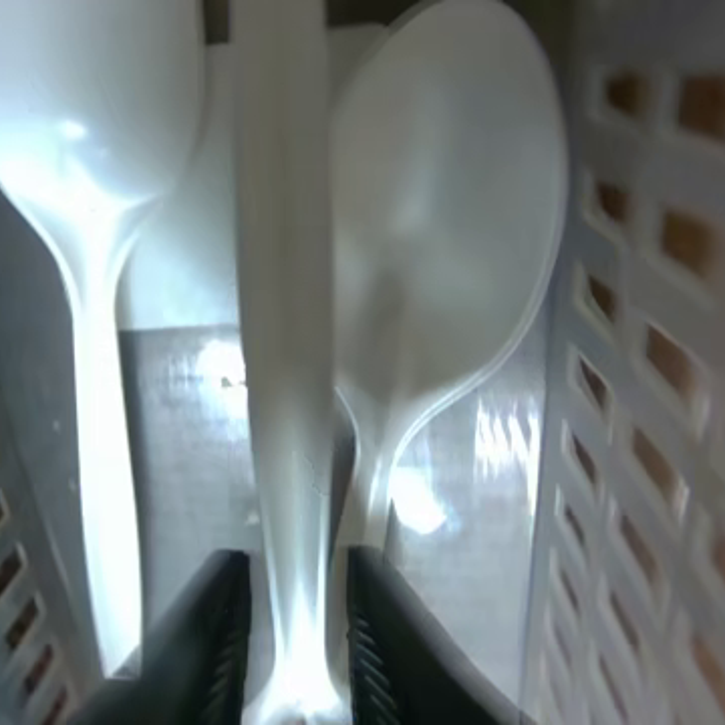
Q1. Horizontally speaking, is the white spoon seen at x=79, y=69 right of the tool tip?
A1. No.

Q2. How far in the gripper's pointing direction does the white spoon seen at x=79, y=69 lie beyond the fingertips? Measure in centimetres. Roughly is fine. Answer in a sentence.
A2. The forward offset of the white spoon seen at x=79, y=69 from the gripper's fingertips along the tool axis is 4 centimetres.

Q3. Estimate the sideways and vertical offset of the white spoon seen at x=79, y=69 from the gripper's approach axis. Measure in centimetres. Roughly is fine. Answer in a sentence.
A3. The sideways and vertical offset from the gripper's axis to the white spoon seen at x=79, y=69 is 3 centimetres to the left and 7 centimetres up.

